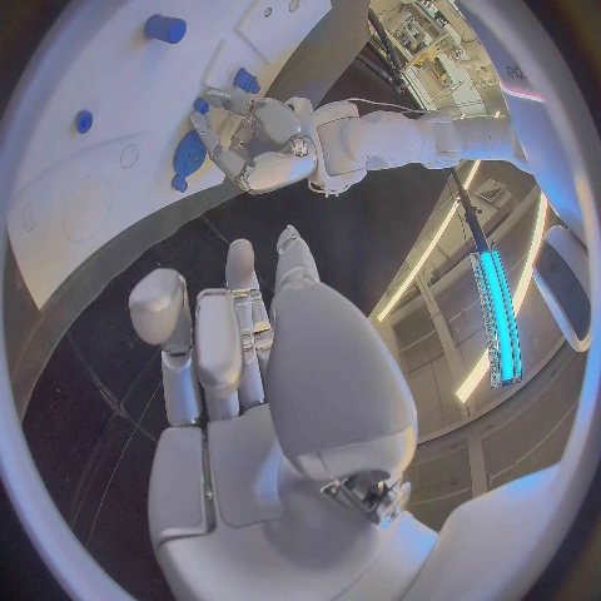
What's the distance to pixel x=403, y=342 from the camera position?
Roughly 243.0 cm from the viewpoint.

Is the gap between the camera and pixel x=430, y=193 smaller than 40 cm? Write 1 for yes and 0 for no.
0

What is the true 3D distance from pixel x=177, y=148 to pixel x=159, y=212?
roughly 9.6 cm

